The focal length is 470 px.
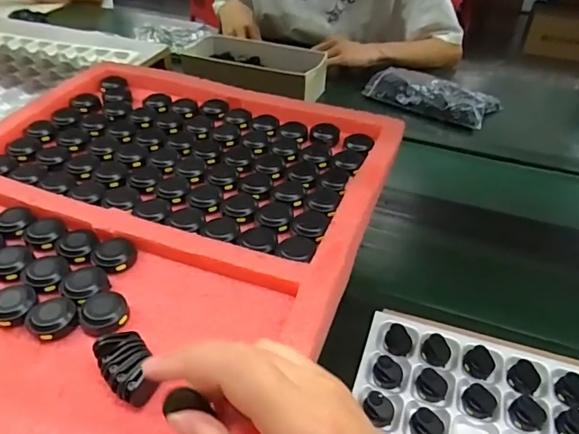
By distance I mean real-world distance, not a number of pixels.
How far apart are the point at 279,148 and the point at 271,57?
661 millimetres

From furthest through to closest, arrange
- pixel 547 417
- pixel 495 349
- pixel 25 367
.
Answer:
pixel 495 349 > pixel 547 417 > pixel 25 367

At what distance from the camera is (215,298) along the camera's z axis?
32.6 centimetres

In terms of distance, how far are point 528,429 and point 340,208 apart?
289 mm

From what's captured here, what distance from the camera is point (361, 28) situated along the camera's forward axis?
3.947 feet

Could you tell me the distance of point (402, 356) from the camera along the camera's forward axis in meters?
0.491

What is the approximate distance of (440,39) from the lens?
1136mm

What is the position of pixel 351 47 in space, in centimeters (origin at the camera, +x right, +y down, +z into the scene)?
(13.7, -36.9, 107.0)

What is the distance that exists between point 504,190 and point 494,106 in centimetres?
19.9

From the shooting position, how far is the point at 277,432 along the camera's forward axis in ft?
0.573

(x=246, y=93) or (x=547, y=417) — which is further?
(x=246, y=93)

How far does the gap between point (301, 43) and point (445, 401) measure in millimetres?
1014

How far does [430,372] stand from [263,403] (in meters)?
0.337

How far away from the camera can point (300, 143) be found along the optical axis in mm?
463

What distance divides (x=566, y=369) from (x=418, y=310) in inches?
6.39

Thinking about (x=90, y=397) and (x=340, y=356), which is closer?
(x=90, y=397)

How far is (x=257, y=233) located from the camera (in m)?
0.362

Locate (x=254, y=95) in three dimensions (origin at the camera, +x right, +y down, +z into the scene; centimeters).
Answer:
(-3.7, -12.8, 51.6)

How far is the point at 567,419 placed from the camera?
42.8 cm

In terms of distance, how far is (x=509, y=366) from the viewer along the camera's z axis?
1.568ft

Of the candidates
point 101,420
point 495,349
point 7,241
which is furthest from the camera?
point 495,349

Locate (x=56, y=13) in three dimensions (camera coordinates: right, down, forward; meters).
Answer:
(-0.648, -0.563, 1.365)

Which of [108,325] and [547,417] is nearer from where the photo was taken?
[108,325]
